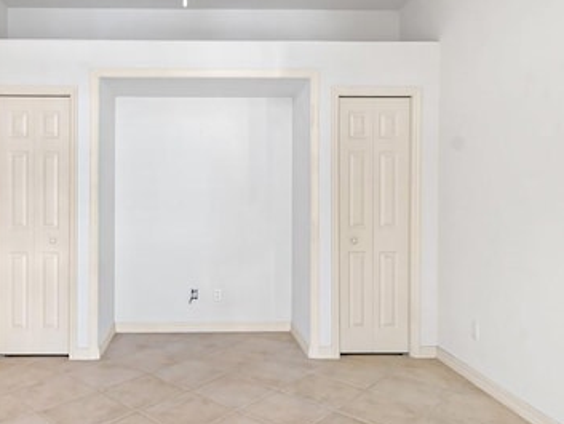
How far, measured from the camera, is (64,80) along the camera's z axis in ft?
10.2

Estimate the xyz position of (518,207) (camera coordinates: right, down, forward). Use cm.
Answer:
(133, -3, 288)

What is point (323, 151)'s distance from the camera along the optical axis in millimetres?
3571

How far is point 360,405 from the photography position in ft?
9.31

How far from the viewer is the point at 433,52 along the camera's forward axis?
3699mm

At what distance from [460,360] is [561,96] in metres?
1.87

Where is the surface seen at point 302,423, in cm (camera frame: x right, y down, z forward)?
(9, 118, 255)

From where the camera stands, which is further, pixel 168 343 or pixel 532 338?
pixel 168 343

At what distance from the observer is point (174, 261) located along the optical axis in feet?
13.5

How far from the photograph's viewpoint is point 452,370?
349cm

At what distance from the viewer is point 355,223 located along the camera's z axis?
12.1 ft

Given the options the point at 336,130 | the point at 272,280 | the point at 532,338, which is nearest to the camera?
the point at 532,338

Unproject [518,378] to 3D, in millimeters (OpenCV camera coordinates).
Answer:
(1330, 967, 2882)

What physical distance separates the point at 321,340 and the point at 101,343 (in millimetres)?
1766

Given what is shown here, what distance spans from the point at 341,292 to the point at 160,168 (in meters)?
1.95

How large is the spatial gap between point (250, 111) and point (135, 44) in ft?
4.26

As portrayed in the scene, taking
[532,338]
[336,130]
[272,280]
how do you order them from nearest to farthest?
[532,338]
[336,130]
[272,280]

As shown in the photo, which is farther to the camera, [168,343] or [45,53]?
[168,343]

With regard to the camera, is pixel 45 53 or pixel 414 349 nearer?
pixel 45 53

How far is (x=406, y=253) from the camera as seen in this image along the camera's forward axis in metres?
3.76

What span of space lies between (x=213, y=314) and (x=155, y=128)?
6.08 ft

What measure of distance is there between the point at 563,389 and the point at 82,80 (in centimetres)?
355

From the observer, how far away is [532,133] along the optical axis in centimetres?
276
